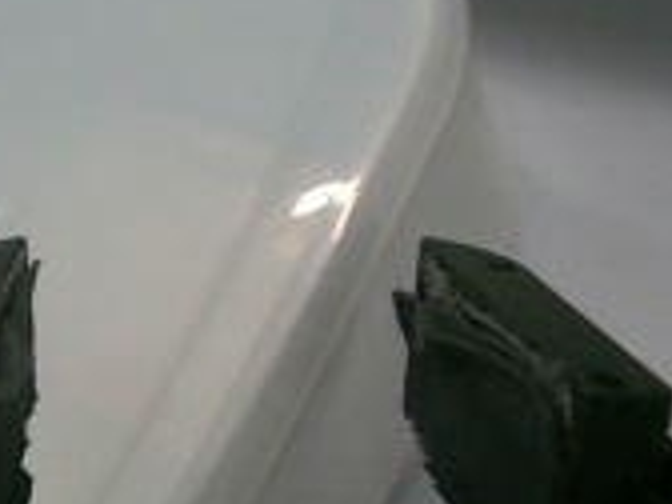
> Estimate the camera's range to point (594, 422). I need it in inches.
About 2.9 inches.
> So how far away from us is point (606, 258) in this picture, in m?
About 0.155 metres.
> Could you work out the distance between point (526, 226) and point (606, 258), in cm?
About 1.4 centimetres.
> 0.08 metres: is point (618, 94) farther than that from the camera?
Yes.
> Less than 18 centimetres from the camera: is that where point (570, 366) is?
Yes.
